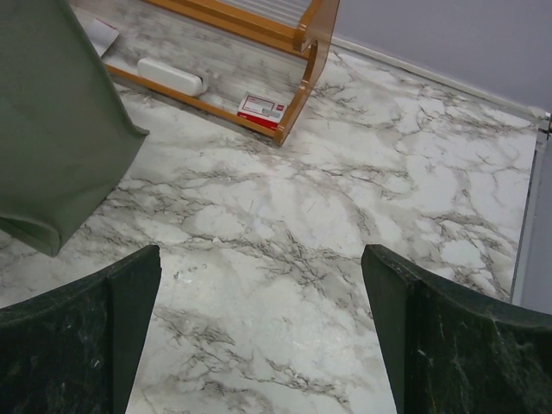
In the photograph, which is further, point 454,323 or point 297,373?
point 297,373

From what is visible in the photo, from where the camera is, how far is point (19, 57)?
282 millimetres

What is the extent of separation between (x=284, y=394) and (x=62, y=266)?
314 millimetres

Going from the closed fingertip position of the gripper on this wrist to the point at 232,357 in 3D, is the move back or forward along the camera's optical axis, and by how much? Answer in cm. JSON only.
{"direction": "forward", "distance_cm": 24.2}

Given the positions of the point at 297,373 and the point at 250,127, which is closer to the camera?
the point at 297,373

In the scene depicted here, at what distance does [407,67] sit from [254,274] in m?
0.441

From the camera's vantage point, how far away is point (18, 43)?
277mm

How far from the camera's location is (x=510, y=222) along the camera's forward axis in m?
0.474

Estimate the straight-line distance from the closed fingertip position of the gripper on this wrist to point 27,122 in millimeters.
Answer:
294

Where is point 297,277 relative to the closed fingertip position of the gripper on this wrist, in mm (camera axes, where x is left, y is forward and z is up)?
(-32, 282, -69)

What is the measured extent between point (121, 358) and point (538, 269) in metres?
0.527

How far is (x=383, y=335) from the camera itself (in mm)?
123

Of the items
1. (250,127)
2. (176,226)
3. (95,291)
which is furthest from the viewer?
(250,127)

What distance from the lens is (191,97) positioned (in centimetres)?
51.0

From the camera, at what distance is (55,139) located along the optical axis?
347 mm

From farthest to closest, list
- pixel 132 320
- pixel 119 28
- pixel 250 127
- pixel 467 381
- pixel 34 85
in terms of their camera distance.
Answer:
pixel 119 28
pixel 250 127
pixel 34 85
pixel 132 320
pixel 467 381

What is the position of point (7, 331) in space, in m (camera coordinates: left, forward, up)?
(0.051, 0.064, -0.023)

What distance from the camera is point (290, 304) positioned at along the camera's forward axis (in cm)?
41.7

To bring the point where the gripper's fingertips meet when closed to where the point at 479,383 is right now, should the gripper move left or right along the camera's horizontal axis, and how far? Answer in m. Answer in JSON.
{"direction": "right", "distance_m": 0.047}

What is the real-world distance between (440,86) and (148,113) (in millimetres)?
480

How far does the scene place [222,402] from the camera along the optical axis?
1.224ft

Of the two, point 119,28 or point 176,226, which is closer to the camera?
point 176,226

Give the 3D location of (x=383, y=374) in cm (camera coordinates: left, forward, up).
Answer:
(-12.3, 39.0, -19.3)

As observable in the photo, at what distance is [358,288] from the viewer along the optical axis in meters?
0.429

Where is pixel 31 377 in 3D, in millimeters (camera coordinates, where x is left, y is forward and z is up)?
(51, 69, -35)

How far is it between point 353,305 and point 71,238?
37.2 cm

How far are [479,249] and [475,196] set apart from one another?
0.268 ft
